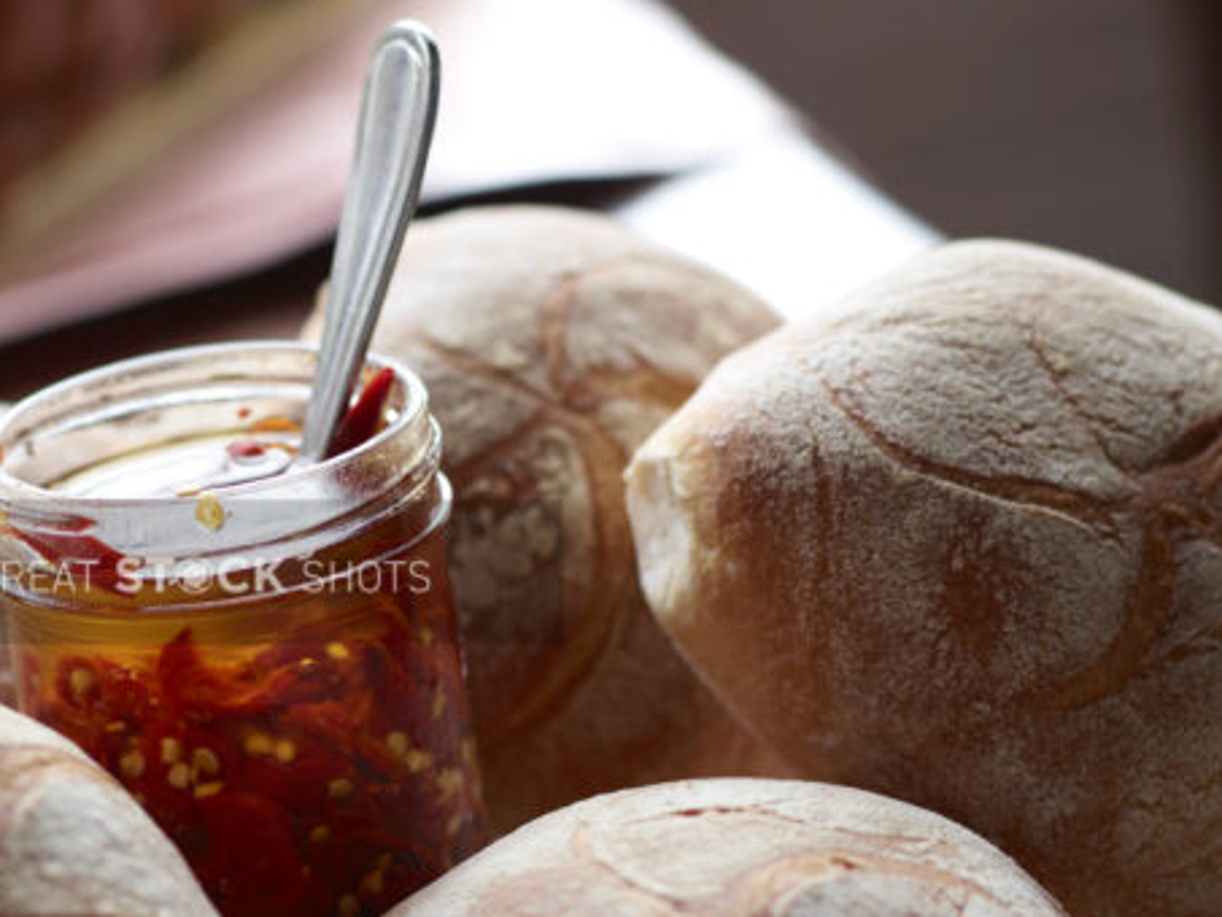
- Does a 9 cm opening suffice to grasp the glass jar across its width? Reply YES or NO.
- YES
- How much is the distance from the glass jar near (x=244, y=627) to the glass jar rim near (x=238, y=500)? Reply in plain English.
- They're about 1.8 cm apart.
